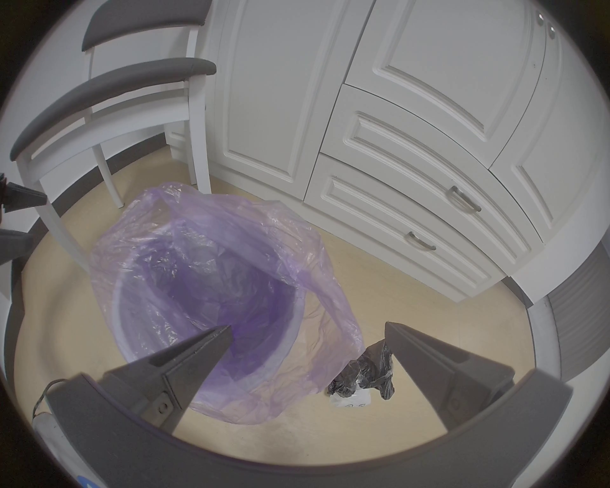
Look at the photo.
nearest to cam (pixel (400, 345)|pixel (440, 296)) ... pixel (400, 345)
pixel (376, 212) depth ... 18.2 inches
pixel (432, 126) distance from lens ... 9.9 inches
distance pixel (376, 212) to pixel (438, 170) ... 8.1 inches
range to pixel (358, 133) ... 13.3 inches
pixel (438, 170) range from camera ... 12.0 inches
